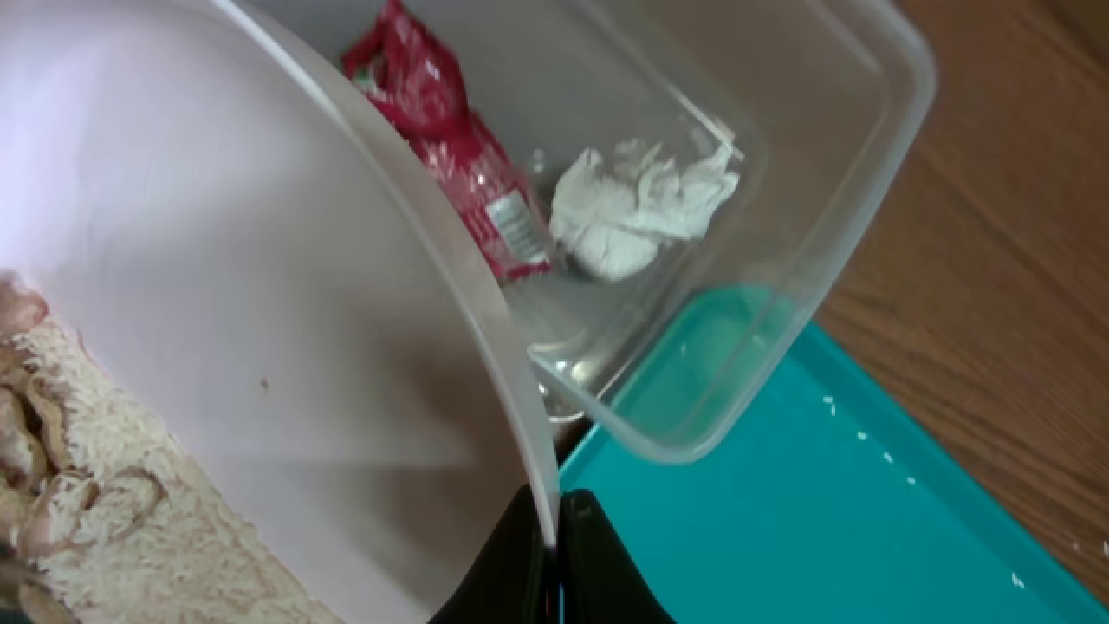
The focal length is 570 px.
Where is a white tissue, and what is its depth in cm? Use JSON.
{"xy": [642, 207], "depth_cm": 23.4}
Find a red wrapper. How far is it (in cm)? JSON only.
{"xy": [402, 66], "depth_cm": 22.7}
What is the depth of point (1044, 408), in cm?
34.3
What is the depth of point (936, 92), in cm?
34.9
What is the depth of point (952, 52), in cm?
35.6
